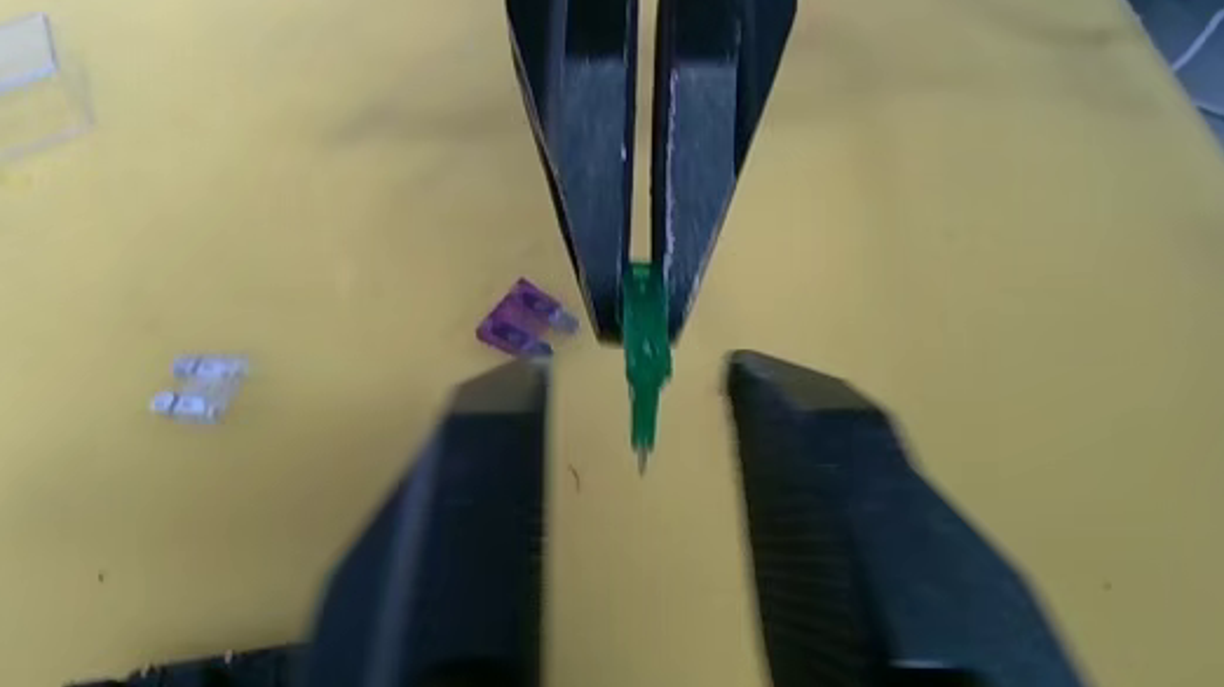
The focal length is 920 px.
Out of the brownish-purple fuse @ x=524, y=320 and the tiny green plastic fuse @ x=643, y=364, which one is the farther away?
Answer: Looks like the brownish-purple fuse.
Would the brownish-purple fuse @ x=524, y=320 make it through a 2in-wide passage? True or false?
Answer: true
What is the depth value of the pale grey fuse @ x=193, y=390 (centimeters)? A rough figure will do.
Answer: 22cm, roughly.
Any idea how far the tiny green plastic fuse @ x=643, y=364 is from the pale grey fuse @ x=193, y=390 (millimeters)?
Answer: 151mm or so.
